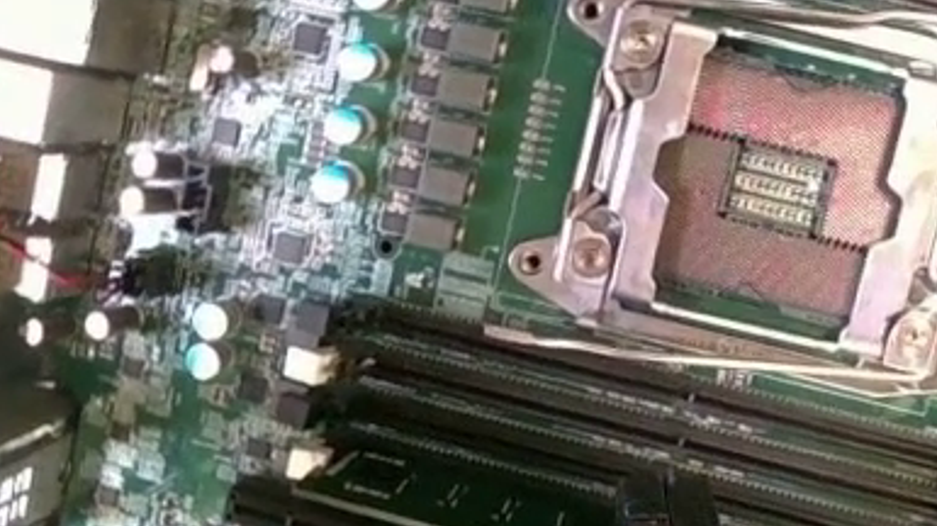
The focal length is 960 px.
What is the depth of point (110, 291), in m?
0.20
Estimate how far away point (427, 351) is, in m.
0.21
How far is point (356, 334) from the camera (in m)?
0.21
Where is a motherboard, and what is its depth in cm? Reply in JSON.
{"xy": [621, 86], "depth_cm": 20.2}
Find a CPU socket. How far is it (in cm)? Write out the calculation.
Location: (787, 159)
Endpoints: (754, 365), (806, 9)
Apparent span = sqrt((806 - 754)^2 + (365 - 9)^2) = 360 px
True span ≈ 7.5 cm
Distance = focal length * true span / apparent span = 960 * 7.5 / 360 = 20.0 cm
